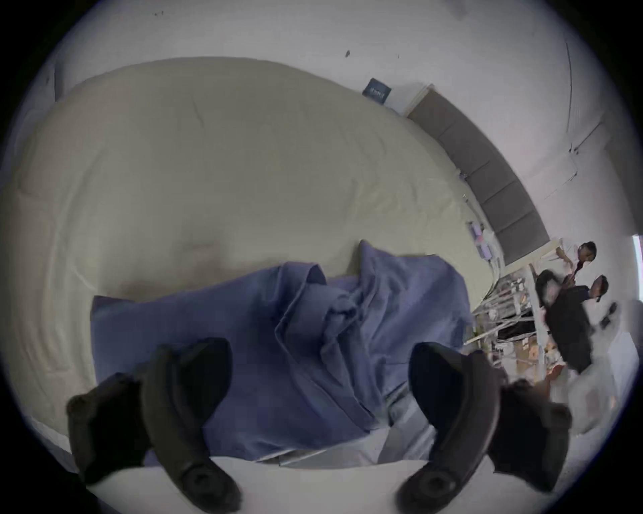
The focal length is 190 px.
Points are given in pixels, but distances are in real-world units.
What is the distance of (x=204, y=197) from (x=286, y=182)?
94mm

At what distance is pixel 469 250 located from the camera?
1.517 ft

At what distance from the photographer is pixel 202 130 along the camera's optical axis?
0.177 meters

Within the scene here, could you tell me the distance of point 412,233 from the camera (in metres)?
0.308

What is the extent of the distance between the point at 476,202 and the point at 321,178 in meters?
0.904

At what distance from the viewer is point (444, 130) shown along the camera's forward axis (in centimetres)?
77.4

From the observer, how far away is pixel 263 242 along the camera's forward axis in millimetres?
167

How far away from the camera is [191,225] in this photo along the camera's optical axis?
13.9 centimetres

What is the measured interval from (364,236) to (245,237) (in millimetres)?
146

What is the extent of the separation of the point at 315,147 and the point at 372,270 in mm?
207

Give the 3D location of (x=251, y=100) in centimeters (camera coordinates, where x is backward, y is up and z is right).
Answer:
(-25.0, 28.4, -12.8)

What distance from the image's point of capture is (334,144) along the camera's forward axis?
11.78 inches

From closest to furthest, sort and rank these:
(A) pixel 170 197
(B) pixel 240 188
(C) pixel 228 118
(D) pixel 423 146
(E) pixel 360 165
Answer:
(A) pixel 170 197 → (B) pixel 240 188 → (C) pixel 228 118 → (E) pixel 360 165 → (D) pixel 423 146

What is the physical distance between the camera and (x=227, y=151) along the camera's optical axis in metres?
0.184

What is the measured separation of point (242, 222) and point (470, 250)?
60.4 centimetres

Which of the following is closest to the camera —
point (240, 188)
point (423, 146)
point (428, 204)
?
point (240, 188)

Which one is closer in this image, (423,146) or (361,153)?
(361,153)

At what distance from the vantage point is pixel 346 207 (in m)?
0.243

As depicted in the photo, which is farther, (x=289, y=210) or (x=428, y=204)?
(x=428, y=204)

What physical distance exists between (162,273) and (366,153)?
389 millimetres

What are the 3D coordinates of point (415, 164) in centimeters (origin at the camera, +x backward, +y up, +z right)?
(-48.3, 28.0, 27.9)

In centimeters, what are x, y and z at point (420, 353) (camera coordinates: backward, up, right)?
(-7.9, -4.8, 4.9)

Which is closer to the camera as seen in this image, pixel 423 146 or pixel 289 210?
pixel 289 210
